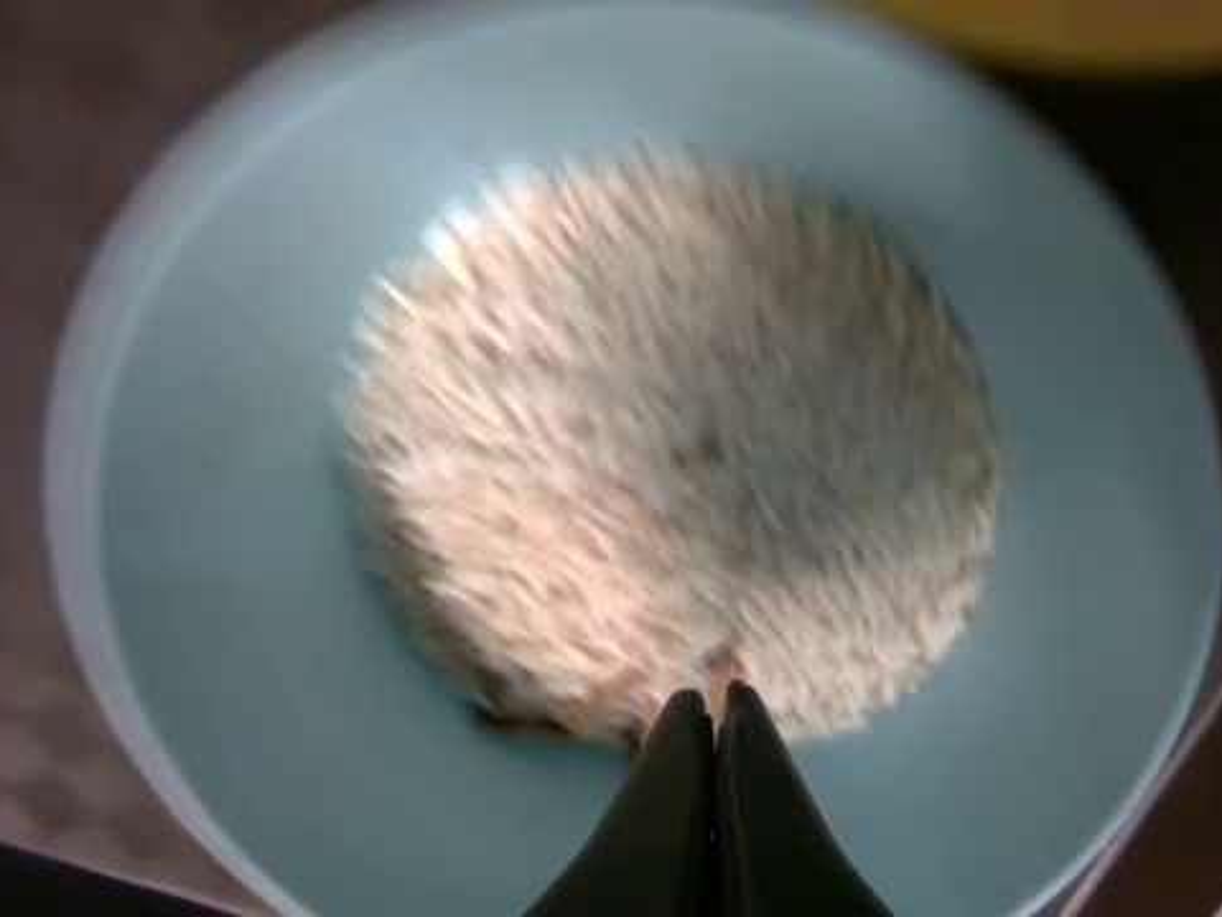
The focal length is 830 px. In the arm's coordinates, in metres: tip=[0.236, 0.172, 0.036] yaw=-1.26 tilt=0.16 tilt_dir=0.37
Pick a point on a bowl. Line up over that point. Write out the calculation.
Bowl: at (380, 811)
Where the gripper would land: (705, 625)
Error right in the picture: about -0.048 m
Error up in the picture: about -0.026 m
Picture right, in the arm's axes = (cos(yaw), sin(yaw)) = (cos(-1.26), sin(-1.26)) = (0.306, -0.952)
Picture up, in the arm's axes = (-sin(yaw), cos(yaw)) = (0.952, 0.306)
Move = error right * picture right + error up * picture up = -0.048 * (0.306, -0.952) + (-0.026) * (0.952, 0.306) = (-0.039, 0.038) m
New position = tip + move = (0.236, 0.172) + (-0.039, 0.038) = (0.197, 0.210) m
Length of the move = sqrt((-0.039)^2 + 0.038^2) = 0.054 m
Lined up before moving (within 0.02 m)? 0.054 >= 0.02, so no
